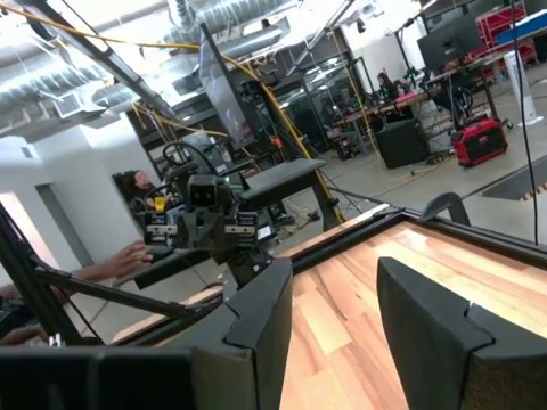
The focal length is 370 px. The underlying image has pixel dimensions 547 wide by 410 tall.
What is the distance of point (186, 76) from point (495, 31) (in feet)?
12.462

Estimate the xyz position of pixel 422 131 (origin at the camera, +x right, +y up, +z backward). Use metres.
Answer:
(1.766, 0.869, -4.244)

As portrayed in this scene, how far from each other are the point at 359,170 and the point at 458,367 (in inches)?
209.97

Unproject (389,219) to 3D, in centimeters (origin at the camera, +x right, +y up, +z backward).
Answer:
(26.2, -3.2, -81.5)

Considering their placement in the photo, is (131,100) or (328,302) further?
(131,100)

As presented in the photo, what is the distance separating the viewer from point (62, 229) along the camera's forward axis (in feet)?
17.492

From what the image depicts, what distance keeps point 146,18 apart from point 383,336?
468.9 cm

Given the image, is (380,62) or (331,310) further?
(380,62)

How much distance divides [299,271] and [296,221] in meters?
3.218

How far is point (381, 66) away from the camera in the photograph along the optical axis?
5.245 metres

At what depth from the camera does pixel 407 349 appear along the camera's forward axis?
8.3cm

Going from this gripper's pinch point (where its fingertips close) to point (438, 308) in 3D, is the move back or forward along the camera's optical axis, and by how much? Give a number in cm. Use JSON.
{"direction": "back", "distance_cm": 3.6}

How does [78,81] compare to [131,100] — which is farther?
[131,100]

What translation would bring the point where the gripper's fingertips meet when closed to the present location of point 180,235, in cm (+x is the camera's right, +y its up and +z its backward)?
(-16.7, -3.0, -50.3)

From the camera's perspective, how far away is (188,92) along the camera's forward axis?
16.894ft

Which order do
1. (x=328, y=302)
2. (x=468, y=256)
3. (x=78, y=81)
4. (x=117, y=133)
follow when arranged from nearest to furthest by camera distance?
1. (x=468, y=256)
2. (x=328, y=302)
3. (x=78, y=81)
4. (x=117, y=133)

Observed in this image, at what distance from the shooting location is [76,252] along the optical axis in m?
5.397

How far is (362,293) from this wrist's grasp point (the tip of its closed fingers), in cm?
51.9

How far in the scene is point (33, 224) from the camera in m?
5.030

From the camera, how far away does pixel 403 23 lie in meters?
4.999

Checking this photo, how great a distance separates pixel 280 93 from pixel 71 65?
259.0cm

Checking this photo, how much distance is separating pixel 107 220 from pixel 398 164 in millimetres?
4121

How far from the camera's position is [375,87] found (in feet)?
17.065

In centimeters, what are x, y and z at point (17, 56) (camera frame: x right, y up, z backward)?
(-264.3, 154.5, -406.1)

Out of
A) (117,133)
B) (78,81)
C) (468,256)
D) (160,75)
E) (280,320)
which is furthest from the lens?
(117,133)

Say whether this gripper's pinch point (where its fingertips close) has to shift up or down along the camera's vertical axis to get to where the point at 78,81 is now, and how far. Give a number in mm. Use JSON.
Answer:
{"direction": "up", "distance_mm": 1393}

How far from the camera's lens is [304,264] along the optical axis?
794 millimetres
